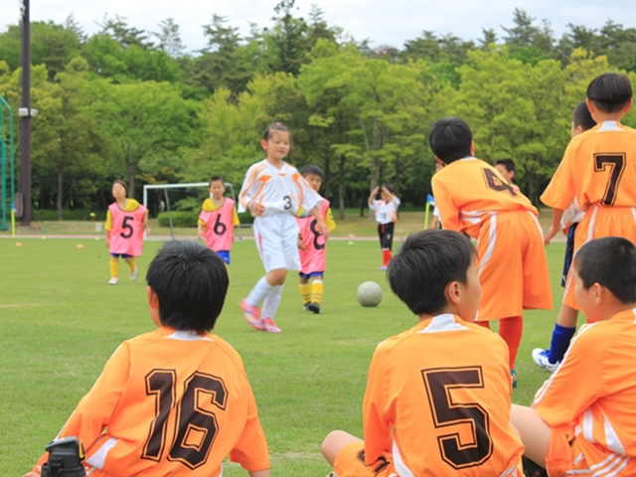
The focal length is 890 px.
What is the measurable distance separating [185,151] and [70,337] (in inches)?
2009

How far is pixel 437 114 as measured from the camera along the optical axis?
54062 millimetres

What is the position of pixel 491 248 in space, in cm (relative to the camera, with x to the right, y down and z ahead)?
(121, 7, 624)

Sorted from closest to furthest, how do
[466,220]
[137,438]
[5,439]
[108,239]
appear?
[137,438] < [5,439] < [466,220] < [108,239]

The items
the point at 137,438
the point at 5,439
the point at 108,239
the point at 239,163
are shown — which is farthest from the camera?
the point at 239,163

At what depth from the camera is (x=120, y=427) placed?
2.97m

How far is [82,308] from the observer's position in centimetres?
1157

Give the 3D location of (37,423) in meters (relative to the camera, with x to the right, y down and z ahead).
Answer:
(-1.65, 1.09, 5.23)

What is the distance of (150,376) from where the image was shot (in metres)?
2.99

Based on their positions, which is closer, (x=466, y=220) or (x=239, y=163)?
(x=466, y=220)

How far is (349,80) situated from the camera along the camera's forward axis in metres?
52.6

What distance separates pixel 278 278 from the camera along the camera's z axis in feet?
29.7

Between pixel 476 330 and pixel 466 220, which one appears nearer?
pixel 476 330

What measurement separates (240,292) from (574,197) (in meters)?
8.92

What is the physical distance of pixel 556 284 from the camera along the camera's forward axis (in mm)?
16344

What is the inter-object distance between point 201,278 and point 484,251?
3.55 meters

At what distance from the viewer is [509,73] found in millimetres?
52000

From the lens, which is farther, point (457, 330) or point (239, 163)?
point (239, 163)

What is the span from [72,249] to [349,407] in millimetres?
23207

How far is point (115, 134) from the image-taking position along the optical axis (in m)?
57.0

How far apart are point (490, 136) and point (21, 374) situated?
47.2 meters

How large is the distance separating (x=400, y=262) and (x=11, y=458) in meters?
2.52

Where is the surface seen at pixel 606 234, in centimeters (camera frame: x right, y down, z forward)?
(192, -3, 593)
